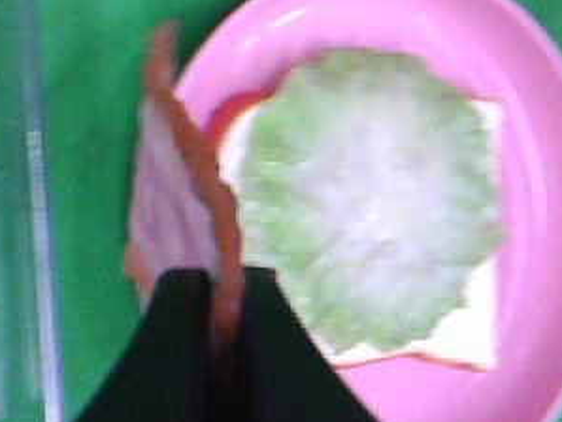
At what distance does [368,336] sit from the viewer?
35.8cm

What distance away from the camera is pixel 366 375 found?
1.254 ft

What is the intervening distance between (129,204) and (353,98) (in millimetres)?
93

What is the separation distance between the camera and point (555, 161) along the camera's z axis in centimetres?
41.1

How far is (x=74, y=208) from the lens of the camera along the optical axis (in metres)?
0.327

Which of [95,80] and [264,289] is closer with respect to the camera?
[264,289]

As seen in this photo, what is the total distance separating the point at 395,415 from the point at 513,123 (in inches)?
5.19

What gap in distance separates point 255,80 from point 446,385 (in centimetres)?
14.9

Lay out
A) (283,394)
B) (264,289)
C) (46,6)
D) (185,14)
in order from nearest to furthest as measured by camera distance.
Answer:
(283,394)
(264,289)
(46,6)
(185,14)

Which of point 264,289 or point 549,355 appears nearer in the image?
point 264,289

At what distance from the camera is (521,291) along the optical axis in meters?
0.415

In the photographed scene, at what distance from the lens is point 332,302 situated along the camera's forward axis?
1.140 feet

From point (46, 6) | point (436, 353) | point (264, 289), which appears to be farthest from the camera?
point (436, 353)

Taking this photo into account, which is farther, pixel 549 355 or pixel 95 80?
pixel 549 355

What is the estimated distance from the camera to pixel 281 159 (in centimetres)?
33.7

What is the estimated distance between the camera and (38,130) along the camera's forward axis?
0.901ft

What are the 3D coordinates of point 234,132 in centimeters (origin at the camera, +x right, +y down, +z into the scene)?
(-1.7, -2.8, 33.5)

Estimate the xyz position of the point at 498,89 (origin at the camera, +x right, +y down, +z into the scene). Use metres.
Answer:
(0.093, -0.052, 0.403)

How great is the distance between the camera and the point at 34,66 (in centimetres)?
27.4

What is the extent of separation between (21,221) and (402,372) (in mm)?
175

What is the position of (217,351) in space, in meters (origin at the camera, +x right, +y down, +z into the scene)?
(-0.007, 0.015, 0.103)

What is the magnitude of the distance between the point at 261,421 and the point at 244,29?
26.3cm

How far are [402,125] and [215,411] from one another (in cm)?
27.1
